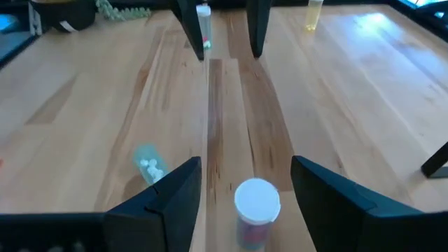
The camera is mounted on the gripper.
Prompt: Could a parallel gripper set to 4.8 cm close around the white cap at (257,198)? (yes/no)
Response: yes

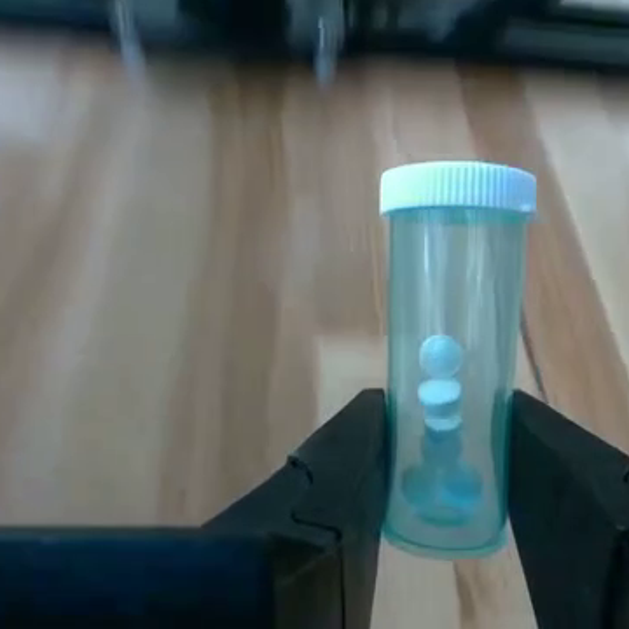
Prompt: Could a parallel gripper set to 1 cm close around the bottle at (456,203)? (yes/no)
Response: no

